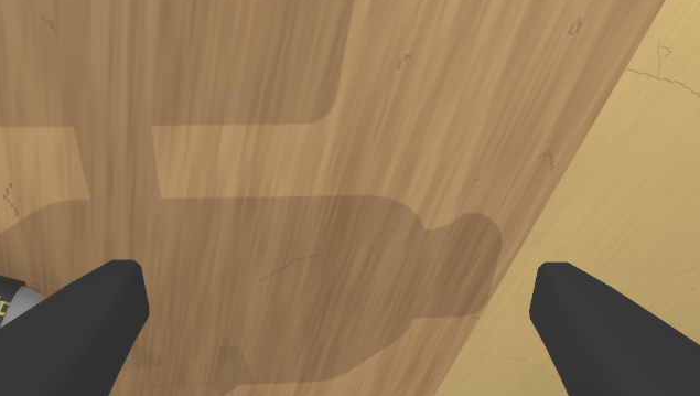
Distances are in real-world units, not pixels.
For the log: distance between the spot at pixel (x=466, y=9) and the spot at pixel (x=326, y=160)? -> Approximately 4.4cm
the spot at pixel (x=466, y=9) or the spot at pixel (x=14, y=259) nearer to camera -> The spot at pixel (x=466, y=9)
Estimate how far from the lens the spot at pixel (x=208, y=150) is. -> Approximately 11.9cm
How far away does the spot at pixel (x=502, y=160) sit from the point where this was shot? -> Approximately 12.7cm
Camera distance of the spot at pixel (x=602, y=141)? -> Approximately 12.7cm
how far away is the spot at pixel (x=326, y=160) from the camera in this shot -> Approximately 12.3cm
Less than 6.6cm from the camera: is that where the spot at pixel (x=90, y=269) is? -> No
